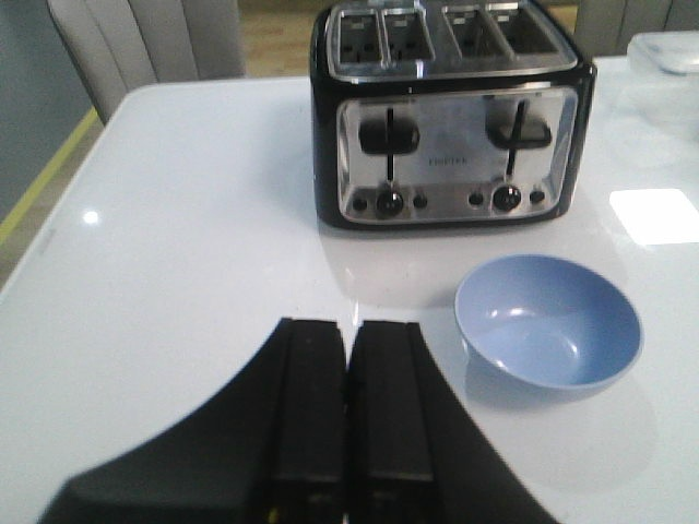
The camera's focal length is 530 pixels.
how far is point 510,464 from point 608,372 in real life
Around 9.5cm, point to point.

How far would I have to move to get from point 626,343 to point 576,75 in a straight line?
Straight line: 22.2cm.

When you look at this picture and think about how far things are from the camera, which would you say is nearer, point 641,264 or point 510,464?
It's point 510,464.

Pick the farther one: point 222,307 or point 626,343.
Probably point 222,307.

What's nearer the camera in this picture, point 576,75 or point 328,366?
Point 328,366.

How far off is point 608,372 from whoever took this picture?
Approximately 38.3cm.

